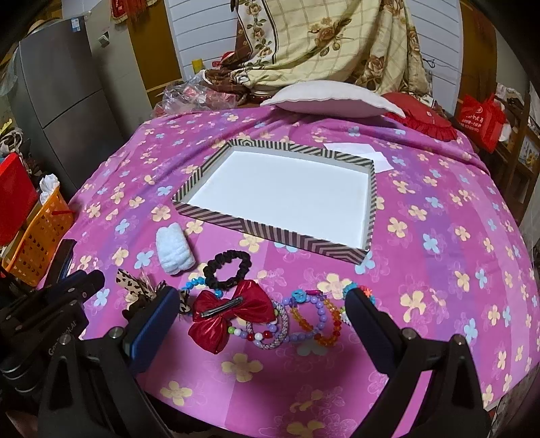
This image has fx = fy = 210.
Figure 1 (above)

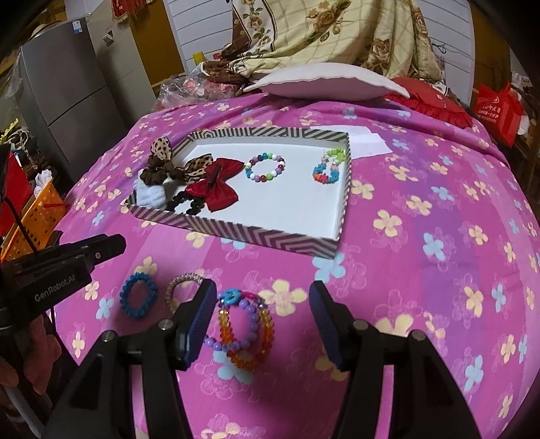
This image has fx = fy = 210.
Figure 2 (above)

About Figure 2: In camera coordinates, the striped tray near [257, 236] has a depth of 22.0 centimetres.
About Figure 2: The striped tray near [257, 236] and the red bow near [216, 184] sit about 12.2 centimetres from each other.
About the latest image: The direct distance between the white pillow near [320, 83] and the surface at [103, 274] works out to 61.4 centimetres.
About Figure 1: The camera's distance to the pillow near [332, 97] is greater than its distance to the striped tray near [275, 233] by 17.4 centimetres.
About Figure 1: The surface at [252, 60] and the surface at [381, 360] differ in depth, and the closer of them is the surface at [381, 360].
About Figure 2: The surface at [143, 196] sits 28.5 centimetres from the camera.
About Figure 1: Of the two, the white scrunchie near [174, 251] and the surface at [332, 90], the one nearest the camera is the white scrunchie near [174, 251].
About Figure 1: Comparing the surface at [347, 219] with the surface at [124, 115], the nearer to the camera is the surface at [347, 219].
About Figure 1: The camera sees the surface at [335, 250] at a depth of 25.9 centimetres.
